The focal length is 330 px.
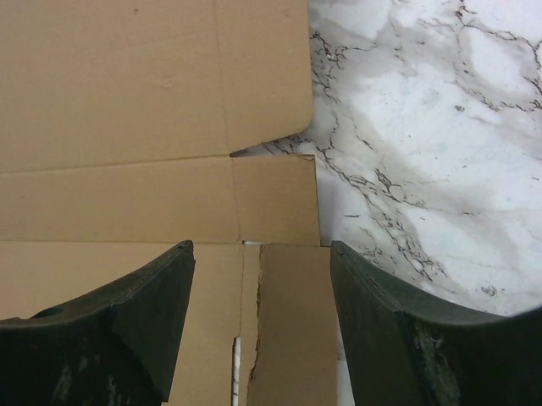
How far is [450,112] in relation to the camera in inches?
7.70

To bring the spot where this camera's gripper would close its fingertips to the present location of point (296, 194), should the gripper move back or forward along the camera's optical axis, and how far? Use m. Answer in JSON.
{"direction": "forward", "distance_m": 0.062}

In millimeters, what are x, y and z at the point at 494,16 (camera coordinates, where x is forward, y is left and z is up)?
(196, -132, 113)

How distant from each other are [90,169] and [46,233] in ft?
0.247

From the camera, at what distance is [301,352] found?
0.643 ft

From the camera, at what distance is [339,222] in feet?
0.679

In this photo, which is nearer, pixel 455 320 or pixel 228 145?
pixel 455 320

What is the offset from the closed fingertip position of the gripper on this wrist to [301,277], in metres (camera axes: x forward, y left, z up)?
(0.053, -0.023, -0.024)

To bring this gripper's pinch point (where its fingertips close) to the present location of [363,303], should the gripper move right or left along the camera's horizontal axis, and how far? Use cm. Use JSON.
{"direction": "right", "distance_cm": 3.1}

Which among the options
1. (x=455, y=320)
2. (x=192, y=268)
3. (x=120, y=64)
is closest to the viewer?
(x=455, y=320)

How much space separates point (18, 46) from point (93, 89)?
0.294 ft

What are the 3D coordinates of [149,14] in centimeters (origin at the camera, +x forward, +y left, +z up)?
(24.5, 9.3, 14.3)

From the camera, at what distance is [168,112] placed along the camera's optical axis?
0.242 m

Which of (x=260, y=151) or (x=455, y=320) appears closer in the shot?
(x=455, y=320)

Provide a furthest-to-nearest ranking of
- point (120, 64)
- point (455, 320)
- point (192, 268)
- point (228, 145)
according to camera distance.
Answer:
point (120, 64) → point (228, 145) → point (192, 268) → point (455, 320)

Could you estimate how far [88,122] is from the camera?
0.262 metres

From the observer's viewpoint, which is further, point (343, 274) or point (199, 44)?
point (199, 44)

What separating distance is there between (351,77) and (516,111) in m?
0.098

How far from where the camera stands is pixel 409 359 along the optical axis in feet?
0.201

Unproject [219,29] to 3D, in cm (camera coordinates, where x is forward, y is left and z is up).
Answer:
(23.0, 3.8, 12.3)

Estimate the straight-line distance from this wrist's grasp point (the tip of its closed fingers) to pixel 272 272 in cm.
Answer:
6.1

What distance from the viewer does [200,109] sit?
23.5 centimetres

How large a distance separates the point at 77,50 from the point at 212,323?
9.40 inches

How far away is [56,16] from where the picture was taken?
0.269 m

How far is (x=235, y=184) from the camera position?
226 millimetres

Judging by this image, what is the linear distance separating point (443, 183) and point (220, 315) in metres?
0.163

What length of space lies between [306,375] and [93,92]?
10.14 inches
